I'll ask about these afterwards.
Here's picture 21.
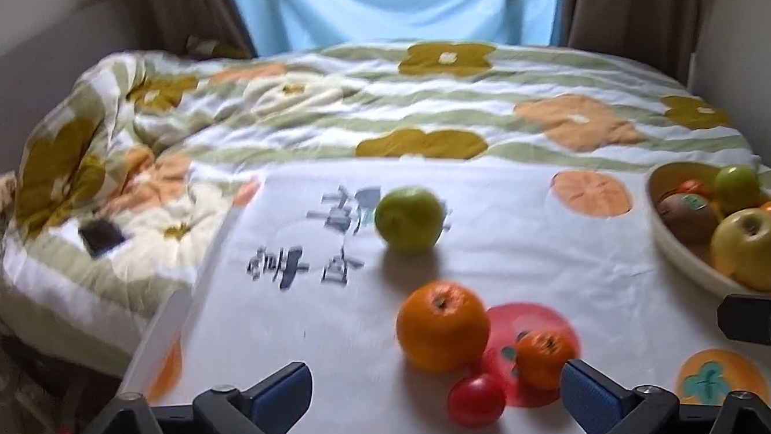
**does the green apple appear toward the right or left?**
right

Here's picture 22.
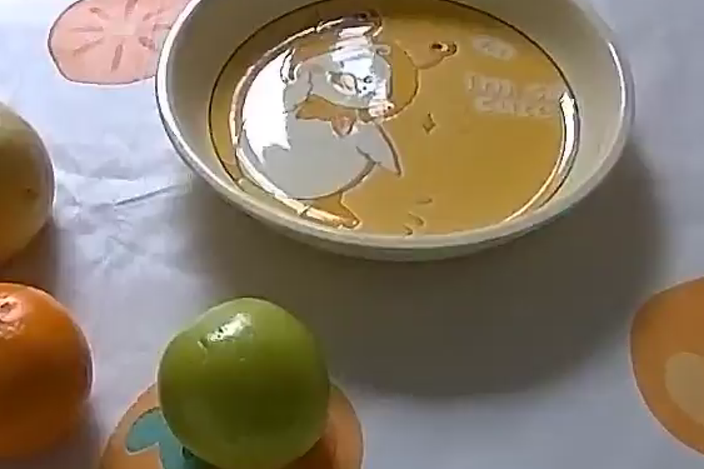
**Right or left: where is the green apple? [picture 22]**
left

